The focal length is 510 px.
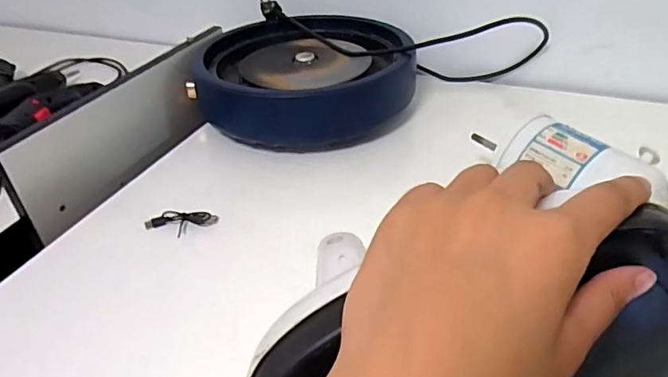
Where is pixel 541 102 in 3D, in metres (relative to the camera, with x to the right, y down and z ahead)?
(0.283, -0.118, 0.687)

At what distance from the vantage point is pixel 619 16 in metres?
0.665

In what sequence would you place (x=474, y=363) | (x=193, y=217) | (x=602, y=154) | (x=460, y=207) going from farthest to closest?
(x=193, y=217)
(x=602, y=154)
(x=460, y=207)
(x=474, y=363)

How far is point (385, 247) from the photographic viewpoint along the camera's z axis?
0.192 m

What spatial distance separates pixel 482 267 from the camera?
6.59 inches

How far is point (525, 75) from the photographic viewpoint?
753 mm

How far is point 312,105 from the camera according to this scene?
60.7 cm

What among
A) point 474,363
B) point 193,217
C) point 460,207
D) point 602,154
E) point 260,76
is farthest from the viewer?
point 260,76

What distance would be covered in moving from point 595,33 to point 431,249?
0.648 metres

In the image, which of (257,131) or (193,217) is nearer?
(193,217)

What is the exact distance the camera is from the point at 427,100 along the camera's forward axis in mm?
732

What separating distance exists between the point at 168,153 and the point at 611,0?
2.028 feet

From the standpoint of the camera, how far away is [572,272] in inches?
6.48

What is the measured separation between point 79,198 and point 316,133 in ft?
0.986

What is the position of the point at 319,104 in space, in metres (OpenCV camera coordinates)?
(-0.017, -0.100, 0.607)

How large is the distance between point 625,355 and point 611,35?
59.0cm

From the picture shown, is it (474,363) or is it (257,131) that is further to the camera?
(257,131)

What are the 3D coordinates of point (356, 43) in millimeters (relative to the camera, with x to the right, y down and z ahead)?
(34, -222, 780)

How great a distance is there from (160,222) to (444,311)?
1.429 feet

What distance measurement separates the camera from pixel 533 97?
2.281 feet

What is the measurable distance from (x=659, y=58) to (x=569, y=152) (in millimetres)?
351

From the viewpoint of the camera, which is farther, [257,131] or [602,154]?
[257,131]

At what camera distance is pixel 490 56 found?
2.461 feet
